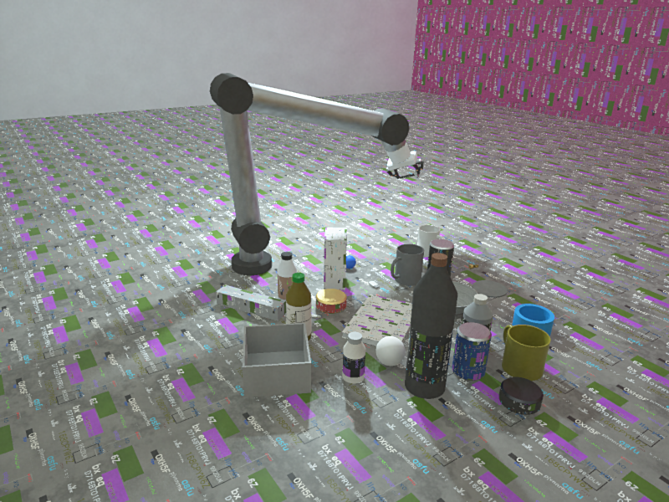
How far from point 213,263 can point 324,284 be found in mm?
395

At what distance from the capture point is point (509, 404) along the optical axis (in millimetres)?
1066

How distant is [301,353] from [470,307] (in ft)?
1.36

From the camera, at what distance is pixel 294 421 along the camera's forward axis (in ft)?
3.39

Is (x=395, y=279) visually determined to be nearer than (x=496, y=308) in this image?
No

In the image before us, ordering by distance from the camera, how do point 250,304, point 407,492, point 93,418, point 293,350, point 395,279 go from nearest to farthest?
point 407,492 < point 93,418 < point 293,350 < point 250,304 < point 395,279

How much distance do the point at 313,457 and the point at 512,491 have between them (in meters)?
0.35

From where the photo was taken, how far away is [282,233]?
191.9cm

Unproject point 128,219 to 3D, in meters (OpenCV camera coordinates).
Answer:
(-0.793, -0.121, 2.010)

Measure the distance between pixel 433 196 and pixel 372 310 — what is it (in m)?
1.09

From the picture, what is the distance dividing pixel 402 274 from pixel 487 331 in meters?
0.45

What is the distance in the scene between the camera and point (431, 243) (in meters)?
1.58

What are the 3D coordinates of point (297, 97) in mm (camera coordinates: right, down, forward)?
(-105, -433, 1475)

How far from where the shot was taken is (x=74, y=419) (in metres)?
1.02

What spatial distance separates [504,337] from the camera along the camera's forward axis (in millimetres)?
1250

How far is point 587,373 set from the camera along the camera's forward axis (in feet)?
3.91

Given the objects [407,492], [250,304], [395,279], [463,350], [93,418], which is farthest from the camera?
[395,279]

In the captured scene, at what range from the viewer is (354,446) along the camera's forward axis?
976mm

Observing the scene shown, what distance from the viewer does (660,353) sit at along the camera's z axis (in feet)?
4.17

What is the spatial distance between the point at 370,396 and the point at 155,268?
0.87m

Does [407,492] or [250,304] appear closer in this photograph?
[407,492]

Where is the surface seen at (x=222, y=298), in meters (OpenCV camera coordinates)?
(-0.307, 0.129, 1.425)

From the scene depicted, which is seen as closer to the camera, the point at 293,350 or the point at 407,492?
the point at 407,492
